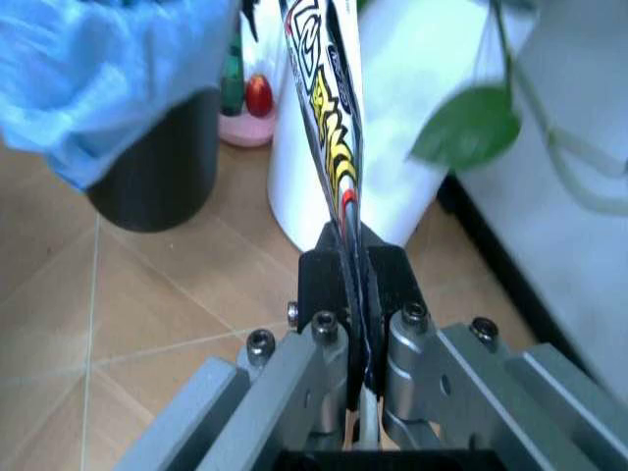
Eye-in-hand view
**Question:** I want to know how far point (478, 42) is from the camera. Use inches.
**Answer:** 14.6 inches.

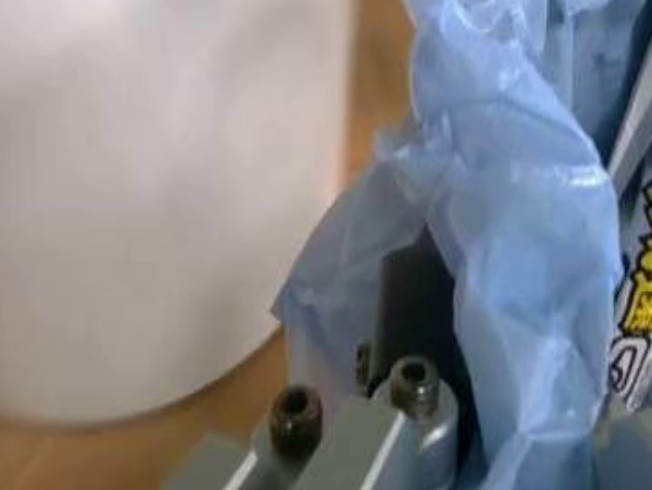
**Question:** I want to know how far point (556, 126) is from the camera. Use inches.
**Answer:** 3.7 inches.

